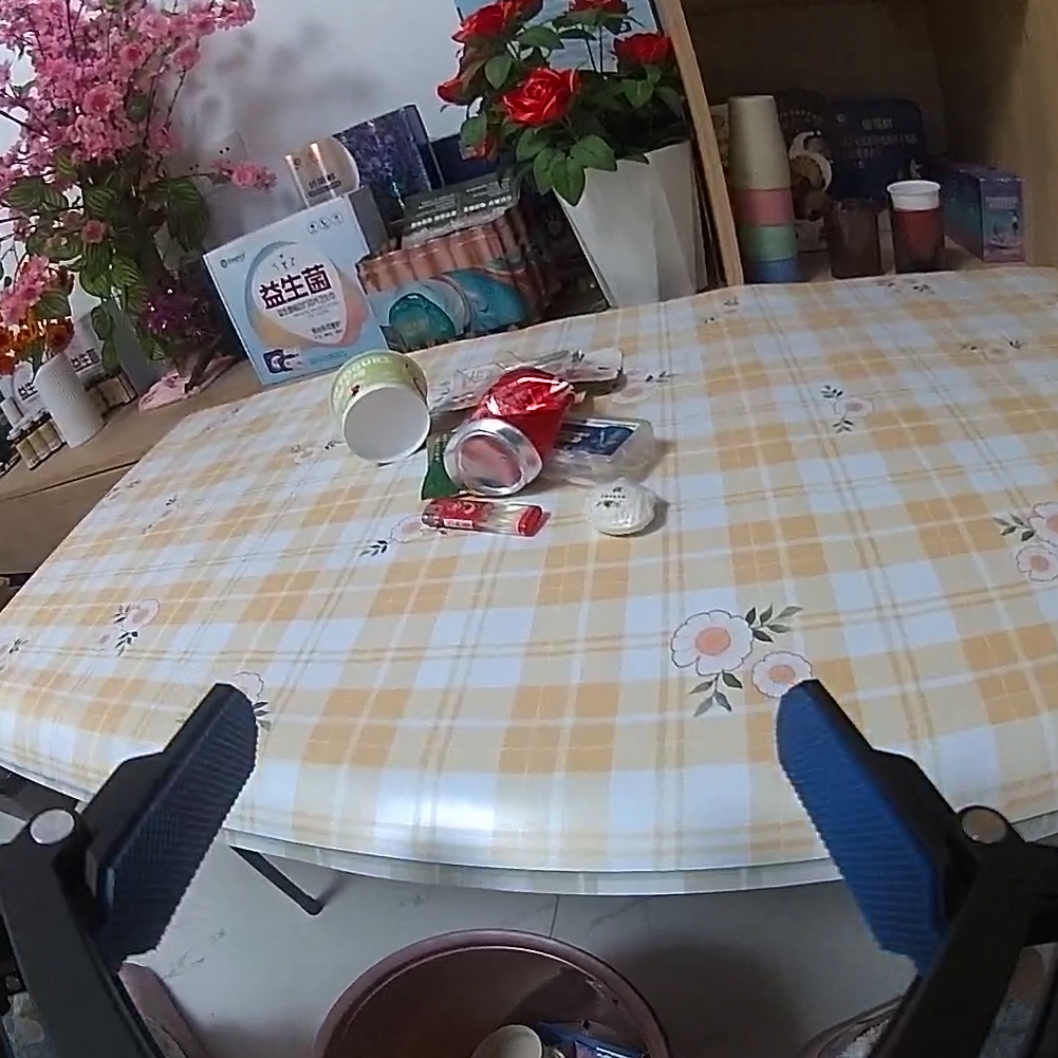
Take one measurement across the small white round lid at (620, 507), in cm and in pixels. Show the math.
True size ≈ 4.3 cm
Edges: (583, 507), (655, 507)
Size in the image = 655 − 583 = 72 px
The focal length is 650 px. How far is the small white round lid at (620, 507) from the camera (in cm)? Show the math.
Depth = focal length × true size / size in the image = 650 × 4.3 / 72 = 38.8 cm
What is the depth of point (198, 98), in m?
0.960
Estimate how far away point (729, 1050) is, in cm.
45.8
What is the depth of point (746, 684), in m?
0.267
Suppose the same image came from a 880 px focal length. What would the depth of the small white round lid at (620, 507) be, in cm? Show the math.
Depth = focal length × true size / size in the image = 880 × 4.3 / 72 = 52.6 cm
